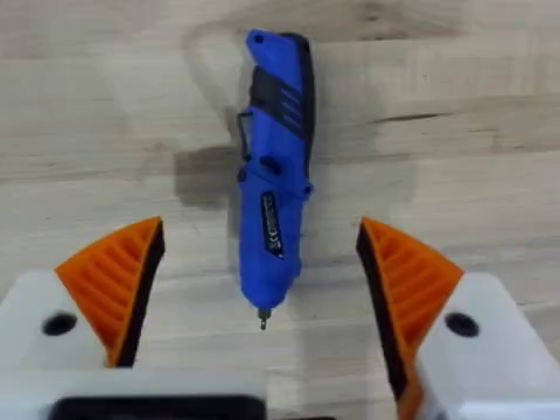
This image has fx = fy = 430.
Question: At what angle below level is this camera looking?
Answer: 71 deg.

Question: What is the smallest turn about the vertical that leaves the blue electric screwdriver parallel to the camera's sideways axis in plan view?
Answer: 89 deg.

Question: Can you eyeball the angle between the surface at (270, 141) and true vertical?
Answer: 73 deg.

